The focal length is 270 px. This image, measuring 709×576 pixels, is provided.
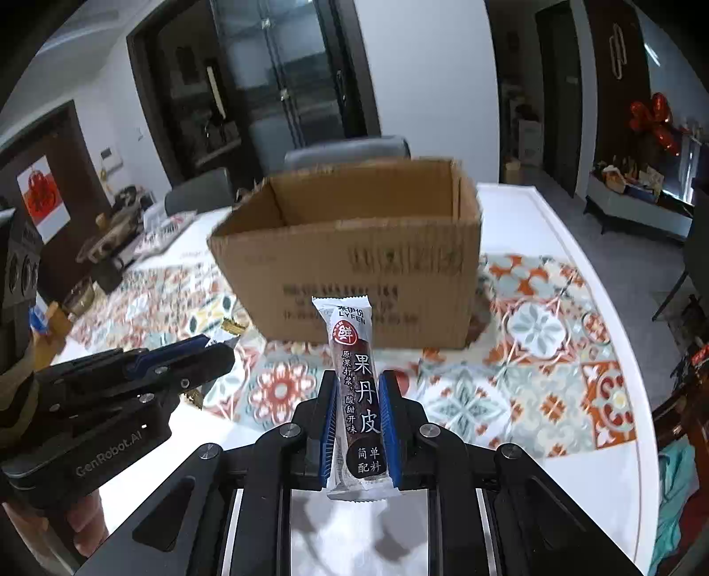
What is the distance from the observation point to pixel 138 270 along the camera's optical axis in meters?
0.622

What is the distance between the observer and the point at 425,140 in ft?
3.785

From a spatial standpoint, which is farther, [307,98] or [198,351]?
[307,98]

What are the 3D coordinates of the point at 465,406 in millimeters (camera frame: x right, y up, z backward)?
(98, -93, -226)

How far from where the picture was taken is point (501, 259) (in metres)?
0.359

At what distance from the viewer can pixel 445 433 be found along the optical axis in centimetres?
7.7

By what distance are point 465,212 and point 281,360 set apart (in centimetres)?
25.3

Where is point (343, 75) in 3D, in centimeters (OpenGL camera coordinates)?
(-7.8, 117.5, -102.8)

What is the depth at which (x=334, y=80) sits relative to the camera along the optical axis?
1.057 m

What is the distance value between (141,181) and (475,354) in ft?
8.331

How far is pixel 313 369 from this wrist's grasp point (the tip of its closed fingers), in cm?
16.9

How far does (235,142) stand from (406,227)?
2958mm

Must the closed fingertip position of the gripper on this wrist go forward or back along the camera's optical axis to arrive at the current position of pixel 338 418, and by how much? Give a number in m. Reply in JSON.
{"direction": "back", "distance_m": 0.022}

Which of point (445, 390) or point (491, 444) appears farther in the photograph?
point (445, 390)

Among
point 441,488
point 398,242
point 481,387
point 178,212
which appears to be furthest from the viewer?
point 178,212

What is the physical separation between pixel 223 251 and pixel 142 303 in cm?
44.0

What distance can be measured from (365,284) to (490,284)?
19.9cm

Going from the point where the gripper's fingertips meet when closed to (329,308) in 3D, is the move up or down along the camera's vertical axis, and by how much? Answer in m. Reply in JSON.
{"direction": "up", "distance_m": 0.035}

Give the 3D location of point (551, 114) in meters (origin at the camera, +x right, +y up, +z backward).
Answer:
(2.195, 2.185, -1.941)

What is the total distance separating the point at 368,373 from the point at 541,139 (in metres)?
3.718

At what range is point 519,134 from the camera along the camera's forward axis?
238.0cm

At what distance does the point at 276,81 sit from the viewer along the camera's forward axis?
43.22 inches

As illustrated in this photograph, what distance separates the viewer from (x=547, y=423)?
0.626 ft

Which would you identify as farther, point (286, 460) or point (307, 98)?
point (307, 98)

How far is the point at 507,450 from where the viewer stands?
0.064 metres

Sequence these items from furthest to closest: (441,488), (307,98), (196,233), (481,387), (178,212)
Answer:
(307,98), (178,212), (196,233), (481,387), (441,488)

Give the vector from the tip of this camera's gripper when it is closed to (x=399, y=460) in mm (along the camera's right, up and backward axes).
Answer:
(11, -10, 58)
